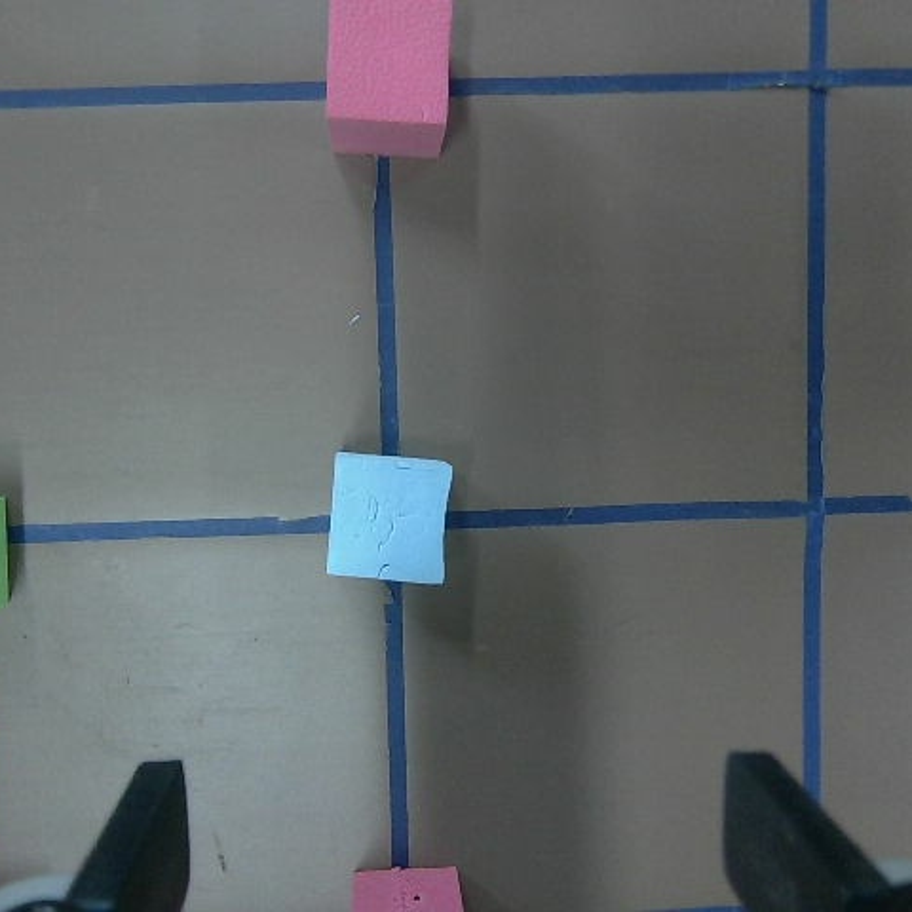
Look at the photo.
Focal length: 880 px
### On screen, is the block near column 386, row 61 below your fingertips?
no

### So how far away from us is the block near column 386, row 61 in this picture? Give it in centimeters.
44

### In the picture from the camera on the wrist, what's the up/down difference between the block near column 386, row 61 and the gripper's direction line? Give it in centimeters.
23 up

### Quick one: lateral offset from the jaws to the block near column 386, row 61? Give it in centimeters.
1 left

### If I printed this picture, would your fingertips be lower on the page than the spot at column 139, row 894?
no

